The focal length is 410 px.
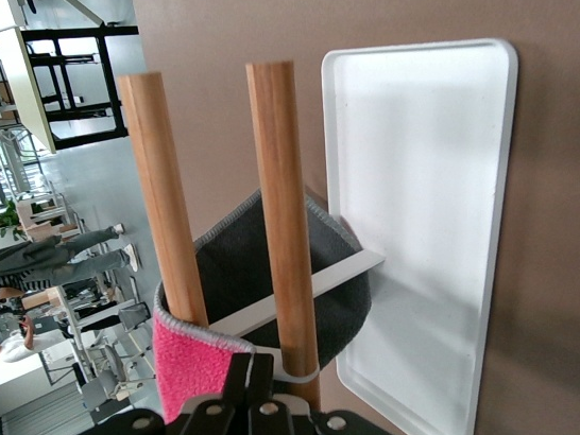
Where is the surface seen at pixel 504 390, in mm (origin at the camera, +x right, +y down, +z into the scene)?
(112, 91, 216)

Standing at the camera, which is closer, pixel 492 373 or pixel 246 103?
pixel 492 373

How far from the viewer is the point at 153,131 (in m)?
0.140

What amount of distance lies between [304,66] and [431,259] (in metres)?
0.140

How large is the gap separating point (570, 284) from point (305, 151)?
0.170m

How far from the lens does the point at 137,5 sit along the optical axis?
0.424 m

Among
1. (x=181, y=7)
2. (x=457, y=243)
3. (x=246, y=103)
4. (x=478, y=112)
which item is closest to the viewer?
(x=478, y=112)

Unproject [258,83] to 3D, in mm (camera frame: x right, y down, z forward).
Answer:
(-9, -39, 121)

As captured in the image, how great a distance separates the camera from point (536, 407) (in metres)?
0.203

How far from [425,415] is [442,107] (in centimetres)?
19.3

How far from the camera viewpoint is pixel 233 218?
0.259 m

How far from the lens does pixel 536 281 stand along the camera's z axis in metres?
0.185

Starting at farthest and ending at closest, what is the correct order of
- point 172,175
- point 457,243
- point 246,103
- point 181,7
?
point 181,7, point 246,103, point 457,243, point 172,175

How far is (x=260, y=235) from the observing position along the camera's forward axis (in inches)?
10.42

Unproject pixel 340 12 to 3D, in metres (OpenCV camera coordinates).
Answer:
(0.027, -0.111, 0.224)

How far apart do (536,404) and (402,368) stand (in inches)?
3.22

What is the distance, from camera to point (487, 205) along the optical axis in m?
0.190

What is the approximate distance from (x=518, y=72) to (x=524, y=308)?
105 mm

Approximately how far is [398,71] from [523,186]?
7.9 centimetres

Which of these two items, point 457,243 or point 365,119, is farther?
point 365,119

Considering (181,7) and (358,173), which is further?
(181,7)

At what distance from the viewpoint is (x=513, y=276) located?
0.193 m

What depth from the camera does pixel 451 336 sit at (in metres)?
0.229
